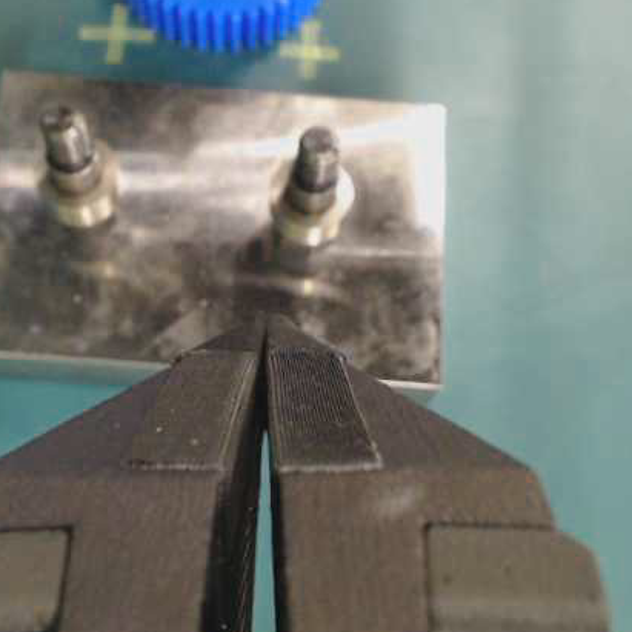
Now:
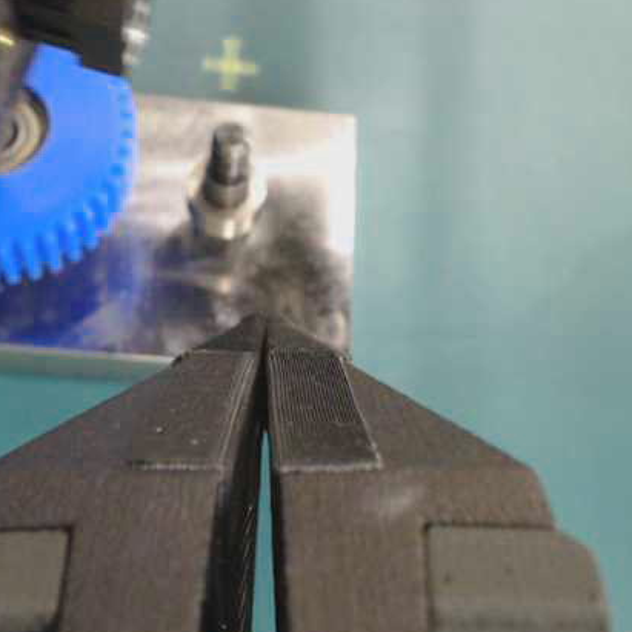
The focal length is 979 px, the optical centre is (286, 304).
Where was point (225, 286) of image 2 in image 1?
[310, 295]
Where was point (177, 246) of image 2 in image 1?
[259, 252]
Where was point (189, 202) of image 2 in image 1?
[271, 205]
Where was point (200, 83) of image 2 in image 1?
[277, 71]
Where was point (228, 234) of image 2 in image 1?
[313, 240]
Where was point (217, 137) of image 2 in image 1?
[304, 144]
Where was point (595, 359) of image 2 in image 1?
out of view
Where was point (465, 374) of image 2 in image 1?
[562, 382]
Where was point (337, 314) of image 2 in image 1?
[427, 322]
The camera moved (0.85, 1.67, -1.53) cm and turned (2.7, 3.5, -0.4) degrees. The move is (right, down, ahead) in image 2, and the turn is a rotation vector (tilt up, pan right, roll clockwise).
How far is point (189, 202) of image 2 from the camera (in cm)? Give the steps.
Match in image 1: (271, 205)
Lens distortion: small
With the camera's turn undone = (271, 205) rotated by (-2.7, -3.5, 0.4) degrees = (212, 251)
Parallax in y = 251 − 202 = 49 px
Pixels from centre = 251 − 304 = -53 px
Depth = (focal length × move down − pixels from centre × move ahead) / parallax = (979 × 1.67 − (-53) × (-1.53)) / 49 = (1634.93 − 81.09) / 49 = 1553.84 / 49 = 31.7 cm
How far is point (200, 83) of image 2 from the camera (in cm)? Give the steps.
Match in image 1: (277, 71)
Lens distortion: small
With the camera's turn undone = (277, 71) rotated by (-2.7, -3.5, 0.4) degrees = (219, 119)
Parallax in y = 119 − 83 = 36 px
Pixels from centre = 119 − 304 = -185 px
Depth = (focal length × move down − pixels from centre × move ahead) / parallax = (979 × 1.67 − (-185) × (-1.53)) / 36 = (1634.93 − 283.05) / 36 = 1351.88 / 36 = 37.6 cm
